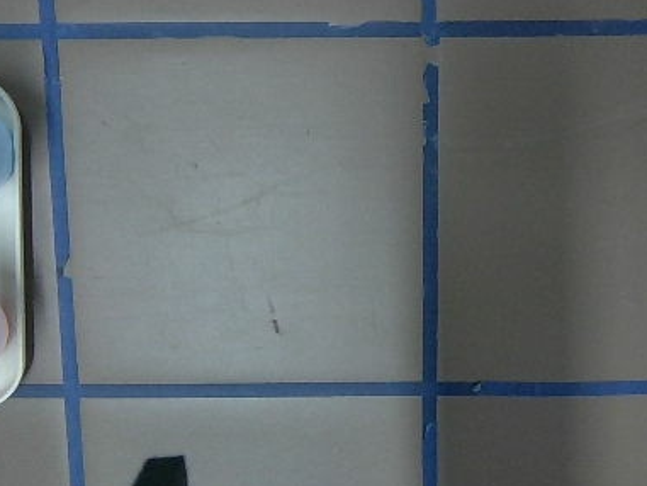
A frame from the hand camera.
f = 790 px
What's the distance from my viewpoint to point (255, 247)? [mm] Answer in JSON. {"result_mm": 486}
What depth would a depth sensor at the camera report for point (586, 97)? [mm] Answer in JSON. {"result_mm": 457}
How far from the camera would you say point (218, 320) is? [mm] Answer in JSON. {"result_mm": 499}
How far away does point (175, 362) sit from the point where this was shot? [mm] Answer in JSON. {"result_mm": 507}
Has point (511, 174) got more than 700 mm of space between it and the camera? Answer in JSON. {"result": false}
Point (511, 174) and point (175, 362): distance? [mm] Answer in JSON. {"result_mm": 240}
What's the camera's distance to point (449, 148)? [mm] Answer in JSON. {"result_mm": 468}
